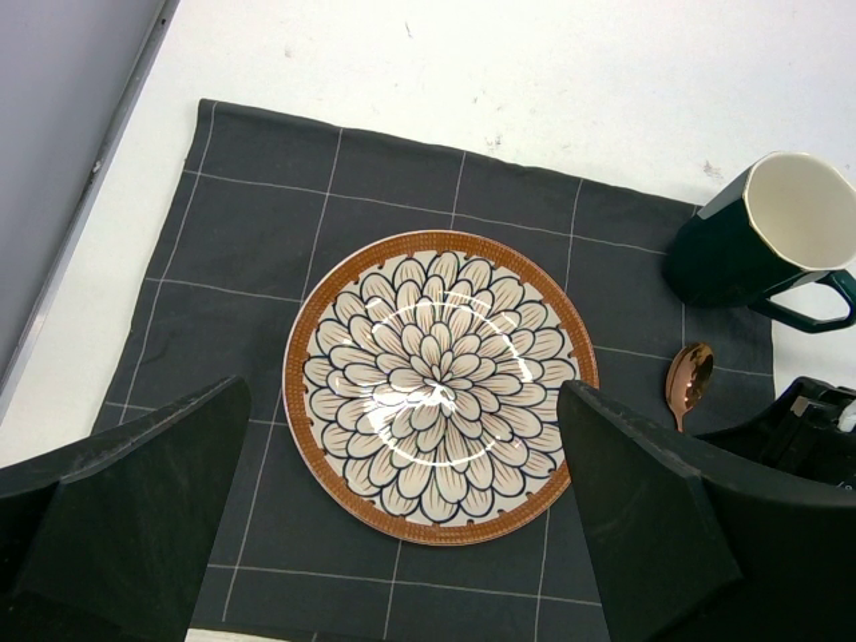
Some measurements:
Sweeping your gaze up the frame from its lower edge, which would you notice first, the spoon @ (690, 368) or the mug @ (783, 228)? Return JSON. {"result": "the spoon"}
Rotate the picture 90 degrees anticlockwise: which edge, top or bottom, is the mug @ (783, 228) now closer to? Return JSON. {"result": "top"}
